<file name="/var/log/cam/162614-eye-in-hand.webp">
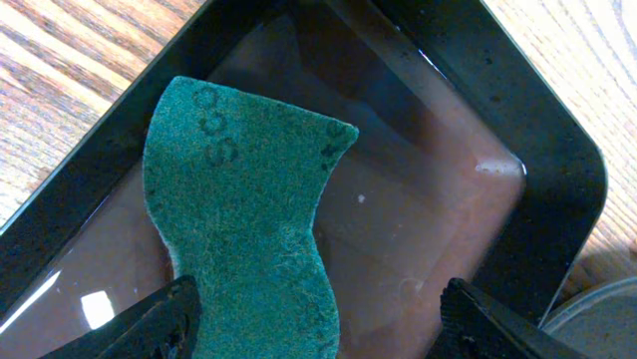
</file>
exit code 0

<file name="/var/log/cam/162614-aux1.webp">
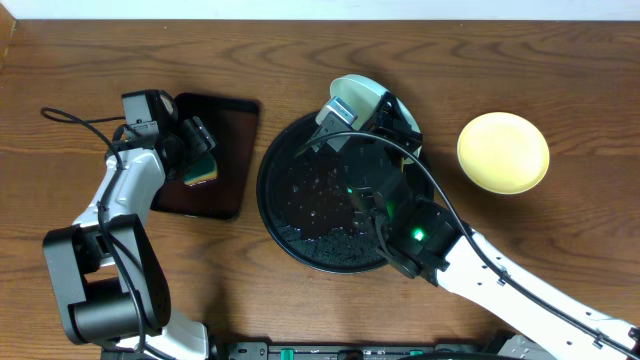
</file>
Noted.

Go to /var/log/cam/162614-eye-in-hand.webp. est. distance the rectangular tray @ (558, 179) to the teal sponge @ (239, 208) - 16.6cm
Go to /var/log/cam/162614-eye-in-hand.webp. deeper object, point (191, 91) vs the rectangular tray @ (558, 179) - the rectangular tray @ (558, 179)
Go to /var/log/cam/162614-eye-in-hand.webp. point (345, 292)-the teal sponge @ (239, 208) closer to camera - the teal sponge @ (239, 208)
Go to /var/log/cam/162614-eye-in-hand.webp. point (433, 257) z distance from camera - 17.4cm
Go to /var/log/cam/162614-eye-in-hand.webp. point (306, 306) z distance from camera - 12.2cm
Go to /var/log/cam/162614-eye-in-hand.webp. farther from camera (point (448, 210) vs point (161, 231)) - point (448, 210)
